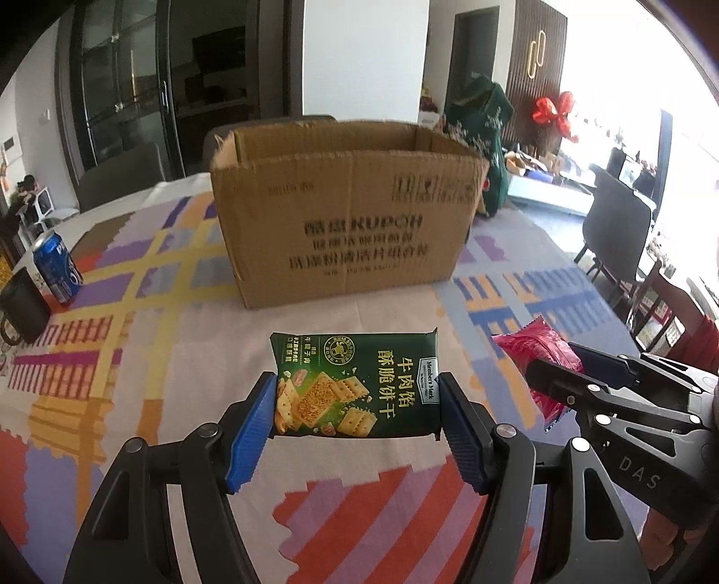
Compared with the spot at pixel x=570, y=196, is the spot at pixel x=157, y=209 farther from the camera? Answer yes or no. No.
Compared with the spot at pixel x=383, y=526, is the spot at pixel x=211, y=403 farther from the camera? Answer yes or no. Yes.
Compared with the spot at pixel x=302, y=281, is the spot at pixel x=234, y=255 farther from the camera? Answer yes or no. No.
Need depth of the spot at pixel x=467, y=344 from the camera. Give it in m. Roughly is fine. Along the camera's viewing axis, the spot at pixel x=467, y=344 is 0.25 meters out.
